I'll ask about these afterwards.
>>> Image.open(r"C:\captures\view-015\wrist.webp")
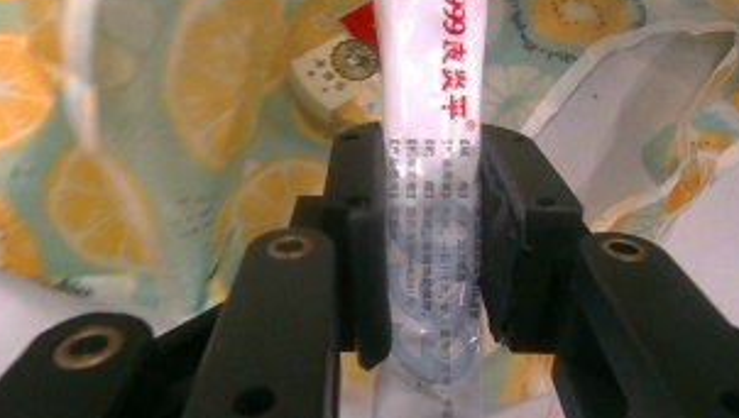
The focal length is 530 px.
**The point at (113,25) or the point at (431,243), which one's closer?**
The point at (431,243)

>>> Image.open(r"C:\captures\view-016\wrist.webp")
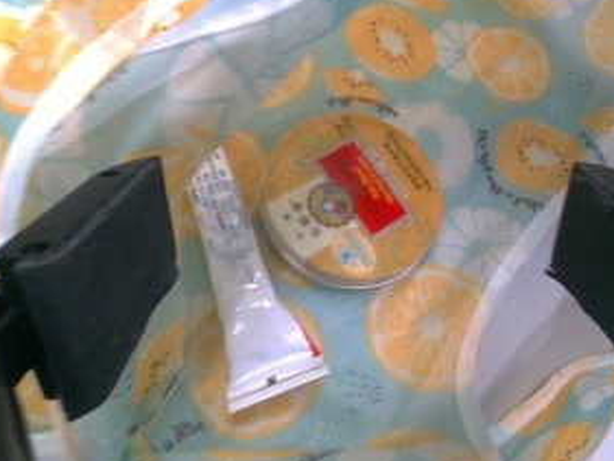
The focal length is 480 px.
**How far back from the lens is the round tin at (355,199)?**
7.0 inches

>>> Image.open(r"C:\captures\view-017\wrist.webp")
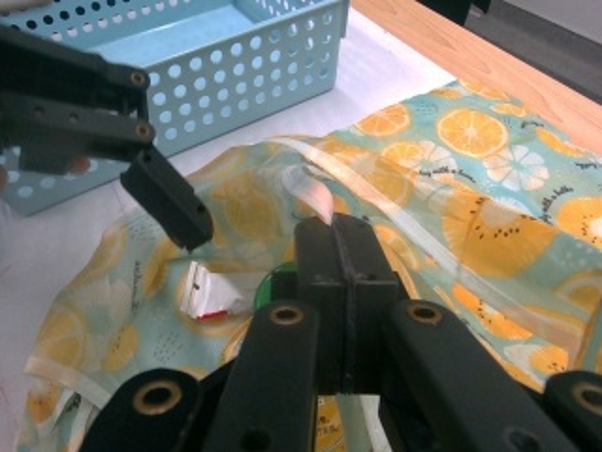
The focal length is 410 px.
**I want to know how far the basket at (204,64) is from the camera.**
10.6 inches

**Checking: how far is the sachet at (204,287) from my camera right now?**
9.1 inches

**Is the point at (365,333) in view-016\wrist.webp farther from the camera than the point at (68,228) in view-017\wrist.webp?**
No

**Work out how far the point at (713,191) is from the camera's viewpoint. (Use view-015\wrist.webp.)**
9.1 inches

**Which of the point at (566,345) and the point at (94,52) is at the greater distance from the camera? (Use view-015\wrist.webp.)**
The point at (94,52)

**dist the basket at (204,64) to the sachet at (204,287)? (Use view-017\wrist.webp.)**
5.7 inches

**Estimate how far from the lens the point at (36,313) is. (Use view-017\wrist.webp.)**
9.4 inches

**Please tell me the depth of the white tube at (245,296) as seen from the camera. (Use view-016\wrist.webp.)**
6.5 inches

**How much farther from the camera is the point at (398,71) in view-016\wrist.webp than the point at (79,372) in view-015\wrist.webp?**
7.0 inches

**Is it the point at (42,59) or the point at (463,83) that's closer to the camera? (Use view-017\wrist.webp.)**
The point at (42,59)

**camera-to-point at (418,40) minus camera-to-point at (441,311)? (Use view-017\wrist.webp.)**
14.4 inches

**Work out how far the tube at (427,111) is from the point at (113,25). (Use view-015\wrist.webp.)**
3.6 inches

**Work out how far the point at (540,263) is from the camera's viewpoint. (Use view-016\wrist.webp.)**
8.1 inches

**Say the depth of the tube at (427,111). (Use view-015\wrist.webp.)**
3.3 inches

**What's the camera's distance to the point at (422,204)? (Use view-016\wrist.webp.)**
7.2 inches

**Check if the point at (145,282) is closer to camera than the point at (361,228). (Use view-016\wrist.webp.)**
Yes

